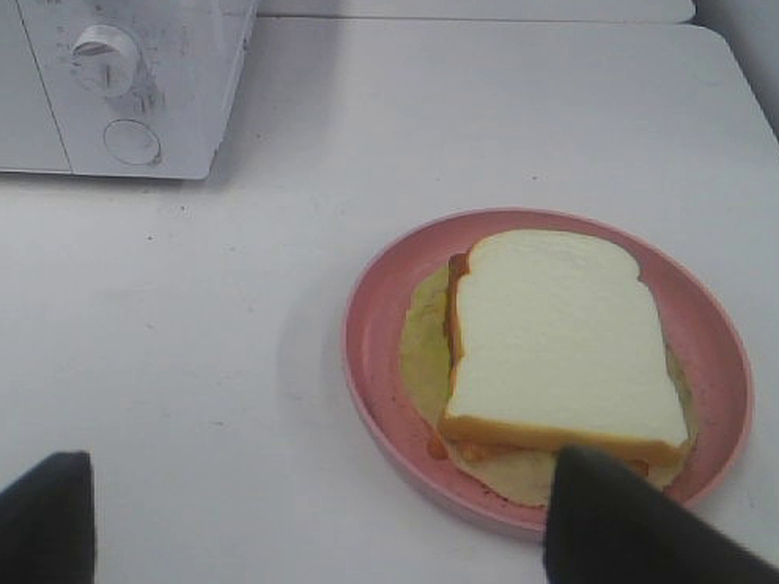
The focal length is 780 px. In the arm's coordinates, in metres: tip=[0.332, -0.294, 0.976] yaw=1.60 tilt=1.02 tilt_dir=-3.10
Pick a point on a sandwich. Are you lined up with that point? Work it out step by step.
Sandwich: at (554, 356)
Where the gripper would land if lowered straight down: below the picture
Gap right in the picture: about 0.117 m
Gap up in the picture: about 0.166 m
Picture right, in the arm's axes = (cos(yaw), sin(yaw)) = (cos(1.60), sin(1.60)) = (-0.029, 1.000)
Picture up, in the arm's axes = (-sin(yaw), cos(yaw)) = (-1.000, -0.029)
Move = gap right * picture right + gap up * picture up = 0.117 * (-0.029, 1.000) + 0.166 * (-1.000, -0.029) = (-0.169, 0.112) m
Target = tip + move = (0.332, -0.294) + (-0.169, 0.112) = (0.163, -0.182) m
Distance to move = sqrt((-0.169)^2 + 0.112^2) = 0.203 m
Lined up (within 0.02 m)? 0.203 >= 0.02, so no
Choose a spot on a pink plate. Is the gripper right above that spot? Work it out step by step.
Pink plate: at (372, 334)
Where the gripper would land if lowered straight down: below the picture
Gap right in the picture: about 0.031 m
Gap up in the picture: about 0.207 m
Picture right, in the arm's axes = (cos(yaw), sin(yaw)) = (cos(1.60), sin(1.60)) = (-0.029, 1.000)
Picture up, in the arm's axes = (-sin(yaw), cos(yaw)) = (-1.000, -0.029)
Move = gap right * picture right + gap up * picture up = 0.031 * (-0.029, 1.000) + 0.207 * (-1.000, -0.029) = (-0.208, 0.025) m
Target = tip + move = (0.332, -0.294) + (-0.208, 0.025) = (0.124, -0.269) m
Distance to move = sqrt((-0.208)^2 + 0.025^2) = 0.209 m
Lined up (within 0.02 m)? 0.209 >= 0.02, so no
